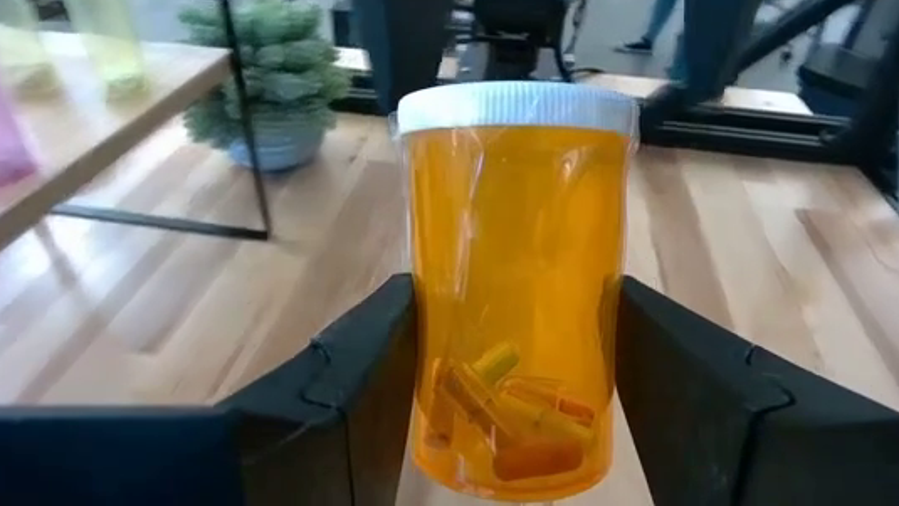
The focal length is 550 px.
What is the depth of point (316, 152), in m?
0.52
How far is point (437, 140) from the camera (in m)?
0.09
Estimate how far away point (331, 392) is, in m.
0.06
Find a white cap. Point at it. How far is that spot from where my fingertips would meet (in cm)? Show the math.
Where the fingertips would meet: pixel (523, 303), depth ≈ 11.0 cm
White cap: pixel (474, 103), depth ≈ 8.8 cm
Ahead = object depth - fingertip depth = 8.8 - 11.0 = -2.2 cm
Right of the fingertips ≈ -1.0 cm
Down from the fingertips ≈ -3.6 cm
Distance = √(ahead² + right² + down²) = √((-2.2)² + (-1.0)² + (-3.6)²) = 4.3 cm
